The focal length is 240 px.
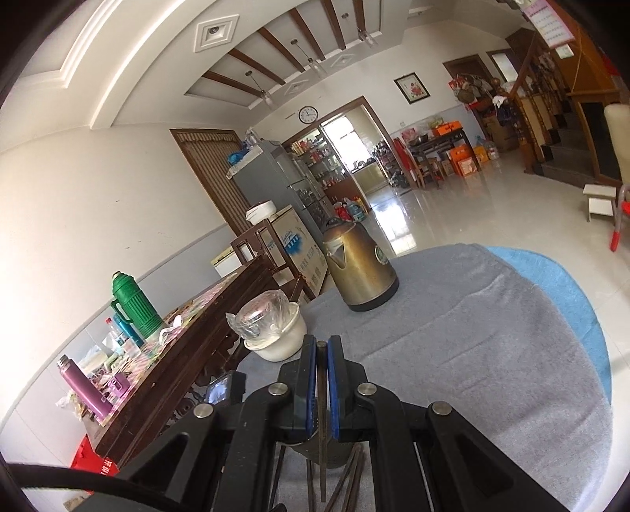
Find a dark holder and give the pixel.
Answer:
[331,453]

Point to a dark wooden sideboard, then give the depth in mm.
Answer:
[189, 339], 598 mm

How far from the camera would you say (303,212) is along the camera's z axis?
2790 mm

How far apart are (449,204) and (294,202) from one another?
179.4cm

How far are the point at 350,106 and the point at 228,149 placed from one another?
2173 mm

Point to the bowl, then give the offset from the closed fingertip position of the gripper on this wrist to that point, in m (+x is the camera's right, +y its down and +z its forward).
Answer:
(276, 335), offset (-0.098, 0.096, 0.417)

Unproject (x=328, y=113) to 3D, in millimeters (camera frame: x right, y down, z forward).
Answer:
(181, -2856, 3497)

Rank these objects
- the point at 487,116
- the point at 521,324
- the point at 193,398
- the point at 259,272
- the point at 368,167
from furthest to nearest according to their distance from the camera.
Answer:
1. the point at 368,167
2. the point at 487,116
3. the point at 259,272
4. the point at 193,398
5. the point at 521,324

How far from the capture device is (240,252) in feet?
5.693

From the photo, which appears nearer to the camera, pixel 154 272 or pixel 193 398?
pixel 193 398

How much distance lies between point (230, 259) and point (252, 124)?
3286mm

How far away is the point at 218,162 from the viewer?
2.637 meters

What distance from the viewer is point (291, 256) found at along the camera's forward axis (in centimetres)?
212.5

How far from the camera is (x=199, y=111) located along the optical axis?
7.328 ft

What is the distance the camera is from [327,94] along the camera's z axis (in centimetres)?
330.6

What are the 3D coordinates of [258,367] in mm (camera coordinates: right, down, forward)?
(-163, 245, 620)

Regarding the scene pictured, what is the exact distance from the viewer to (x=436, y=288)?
0.488 metres

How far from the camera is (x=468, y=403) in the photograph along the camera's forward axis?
0.796 ft

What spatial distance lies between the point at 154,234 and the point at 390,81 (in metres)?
4.121

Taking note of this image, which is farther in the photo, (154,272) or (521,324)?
(154,272)
